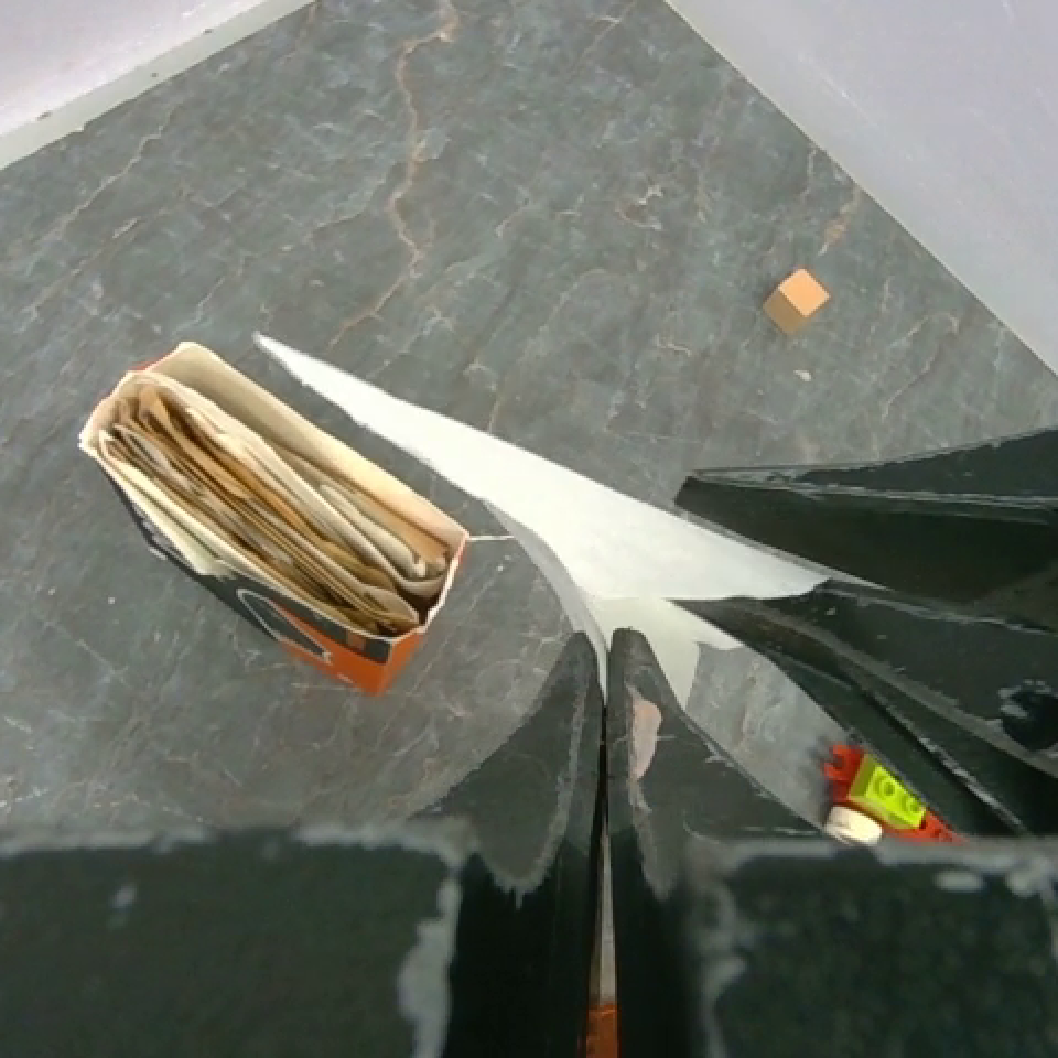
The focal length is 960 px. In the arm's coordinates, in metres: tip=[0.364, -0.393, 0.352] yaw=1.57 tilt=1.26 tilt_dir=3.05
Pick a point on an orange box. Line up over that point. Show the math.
Orange box: at (289, 611)
Spot straight below the gripper: (439, 818)
Gap right in the image ≈ -0.069 m
Gap up in the image ≈ 0.070 m
Image right, in the arm's axes = (cos(yaw), sin(yaw)) = (cos(1.57), sin(1.57)) = (0.001, 1.000)
Image up, in the arm's axes = (-sin(yaw), cos(yaw)) = (-1.000, 0.001)
Move = gap right × image right + gap up × image up = -0.069 × (0.001, 1.000) + 0.070 × (-1.000, 0.001) = (-0.070, -0.069) m
Goal = tip + move = (0.364, -0.393) + (-0.070, -0.069) = (0.294, -0.462) m
Length of the move = √((-0.070)² + (-0.069)²) = 0.098 m
Lined up before the move (within 0.02 m)? 0.098 ≥ 0.02, so no
